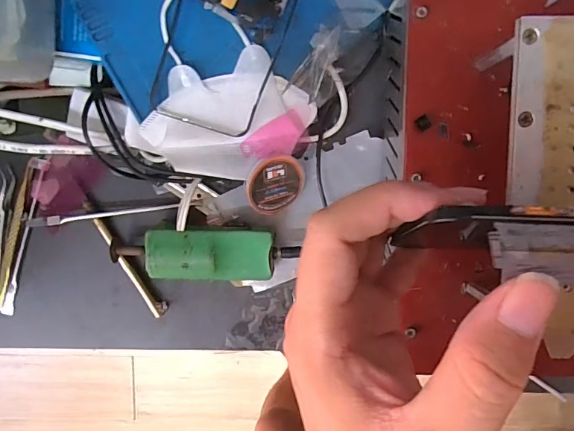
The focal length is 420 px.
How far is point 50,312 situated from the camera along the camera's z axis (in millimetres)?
368

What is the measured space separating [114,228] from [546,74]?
0.32 m

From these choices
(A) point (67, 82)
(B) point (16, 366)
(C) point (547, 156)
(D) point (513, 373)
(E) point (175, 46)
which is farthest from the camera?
(B) point (16, 366)

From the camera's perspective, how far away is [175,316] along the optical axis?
36.4 cm

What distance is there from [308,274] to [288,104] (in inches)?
7.69

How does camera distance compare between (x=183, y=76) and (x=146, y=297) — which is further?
(x=146, y=297)

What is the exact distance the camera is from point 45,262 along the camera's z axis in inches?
14.12

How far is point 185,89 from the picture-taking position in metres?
0.30

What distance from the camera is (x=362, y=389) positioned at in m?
0.15

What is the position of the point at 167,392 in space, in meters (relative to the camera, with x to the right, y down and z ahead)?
(-0.344, 0.508, 1.211)

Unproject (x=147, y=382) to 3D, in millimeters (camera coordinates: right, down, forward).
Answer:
(-401, 478, 1210)

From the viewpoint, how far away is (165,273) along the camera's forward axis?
1.073ft

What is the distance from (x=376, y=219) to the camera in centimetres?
15.6

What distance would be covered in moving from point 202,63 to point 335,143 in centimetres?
11.8

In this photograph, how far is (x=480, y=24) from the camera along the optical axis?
26.0 centimetres

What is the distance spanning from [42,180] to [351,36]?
0.28 meters

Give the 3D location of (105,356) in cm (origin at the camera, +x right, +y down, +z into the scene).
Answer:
(-50.4, 39.0, 117.1)

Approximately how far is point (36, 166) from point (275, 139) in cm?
20.0

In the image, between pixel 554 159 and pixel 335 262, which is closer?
pixel 335 262

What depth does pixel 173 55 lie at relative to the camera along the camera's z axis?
0.951ft

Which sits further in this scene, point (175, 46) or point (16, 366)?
point (16, 366)

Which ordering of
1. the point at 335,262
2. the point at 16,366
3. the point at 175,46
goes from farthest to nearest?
1. the point at 16,366
2. the point at 175,46
3. the point at 335,262

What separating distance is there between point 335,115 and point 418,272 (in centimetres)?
16.9
